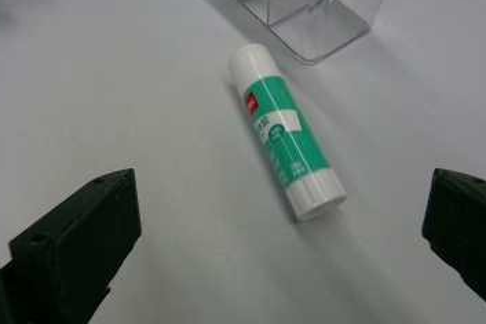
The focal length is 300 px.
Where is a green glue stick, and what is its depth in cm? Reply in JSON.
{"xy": [309, 179], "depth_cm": 13.2}
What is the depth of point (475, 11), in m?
0.21
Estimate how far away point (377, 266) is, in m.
0.14
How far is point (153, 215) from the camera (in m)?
0.15
